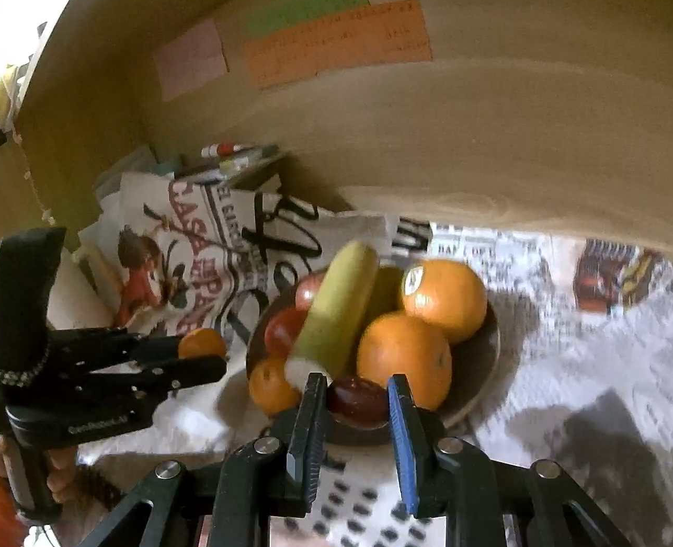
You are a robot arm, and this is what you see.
the point at [267, 126] distance to camera ... 35.6 centimetres
the point at [554, 101]-to-point at [172, 235] depth gap ... 14.5 centimetres
nearer to lens (the point at [537, 162] / the point at [167, 521]) ... the point at [167, 521]
the point at [458, 226] z distance from camera ... 32.4 centimetres
the point at [483, 463] range from camera ... 5.9 centimetres
the point at [167, 521] to the point at [554, 101] straight line ... 33.4 centimetres
distance from the point at [483, 463] to the point at [537, 162] ... 27.8 centimetres
estimated 3D distance, the point at [267, 126] to the point at [458, 226] ... 24.8 centimetres
